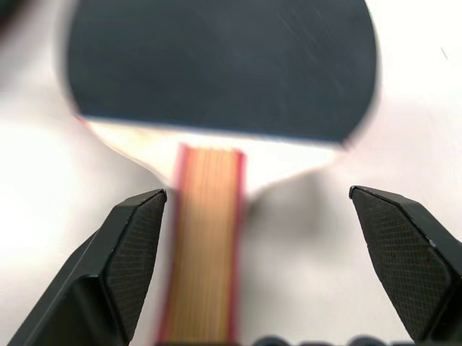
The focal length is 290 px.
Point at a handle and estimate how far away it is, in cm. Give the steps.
Location: (206, 238)
Edges: (173, 244), (236, 248)
Size in pixels = sqrt((236 - 173)^2 + (248 - 244)^2) = 63 px
True size: about 2.1 cm
Distance from the camera = focal length * true size / size in pixels = 290 * 2.1 / 63 = 9.7 cm
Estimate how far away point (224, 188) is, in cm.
10.2
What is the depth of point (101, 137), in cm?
11.5
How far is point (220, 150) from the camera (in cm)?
11.4
